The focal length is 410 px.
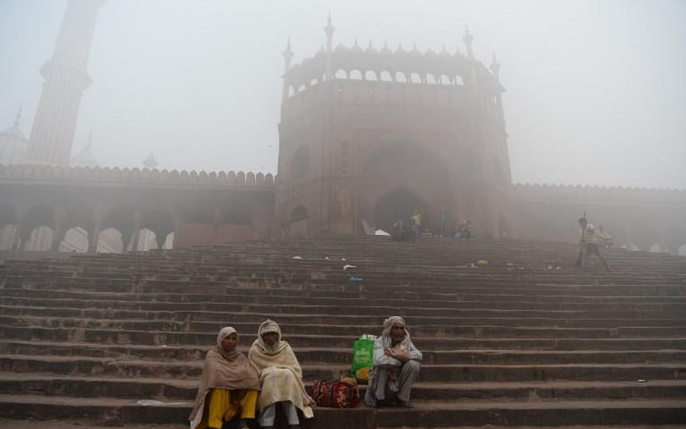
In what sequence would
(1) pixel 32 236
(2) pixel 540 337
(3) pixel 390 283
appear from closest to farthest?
(2) pixel 540 337, (3) pixel 390 283, (1) pixel 32 236

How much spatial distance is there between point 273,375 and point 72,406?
5.41 ft

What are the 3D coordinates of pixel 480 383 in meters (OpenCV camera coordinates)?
(1.32, 1.63, 3.92)

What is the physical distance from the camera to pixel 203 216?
1636 centimetres

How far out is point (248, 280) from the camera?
6.70 metres

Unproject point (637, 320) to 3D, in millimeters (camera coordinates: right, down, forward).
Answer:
(3976, 1434, 5480)

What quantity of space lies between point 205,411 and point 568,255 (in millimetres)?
9466

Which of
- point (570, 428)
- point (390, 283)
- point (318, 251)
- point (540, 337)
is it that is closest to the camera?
point (570, 428)

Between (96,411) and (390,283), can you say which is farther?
(390,283)

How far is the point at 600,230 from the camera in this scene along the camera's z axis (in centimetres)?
1128

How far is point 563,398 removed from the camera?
3.65m

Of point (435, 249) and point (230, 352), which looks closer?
point (230, 352)

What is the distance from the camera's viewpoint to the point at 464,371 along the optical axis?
13.1 ft

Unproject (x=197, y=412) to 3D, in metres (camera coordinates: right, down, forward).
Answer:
(-1.06, 1.44, 2.96)

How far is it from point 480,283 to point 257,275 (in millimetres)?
3848

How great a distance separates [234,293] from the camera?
6059 mm

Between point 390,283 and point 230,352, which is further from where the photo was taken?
point 390,283

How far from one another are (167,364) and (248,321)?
1.31 metres

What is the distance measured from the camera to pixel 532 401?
3619 millimetres

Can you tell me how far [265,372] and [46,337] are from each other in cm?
315

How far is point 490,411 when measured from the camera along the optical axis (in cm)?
330

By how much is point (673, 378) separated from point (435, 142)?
13301mm

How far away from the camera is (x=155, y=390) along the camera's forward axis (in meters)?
3.54
